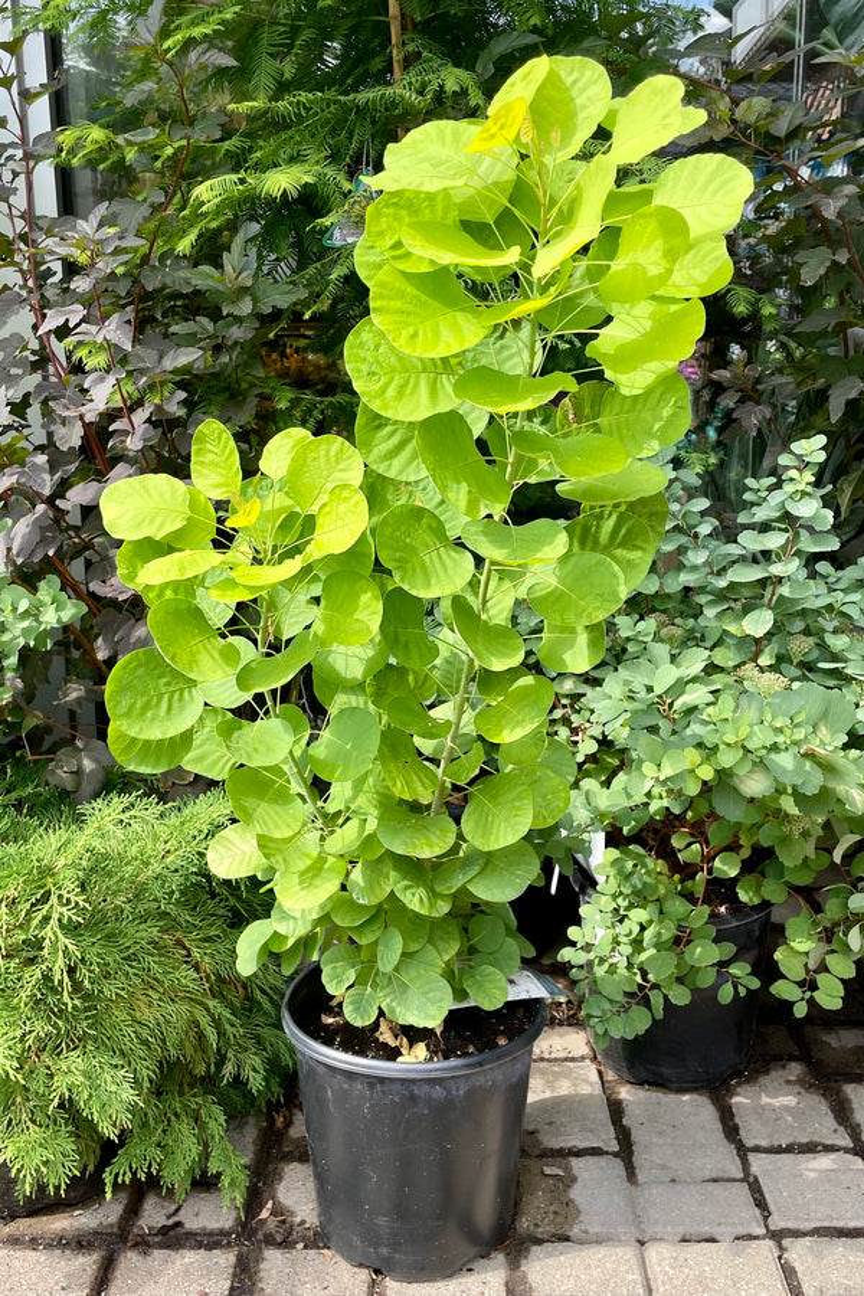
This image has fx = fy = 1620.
In reality, the black plastic nursery pot located at 412,1146 is 0.28 meters wide.
A gripper closing on the white plant tag located at 524,988 needs an opening of about 0.03 meters.
The true length of the pot rim located at 401,1067, not its pixel size, is 0.24 meters.
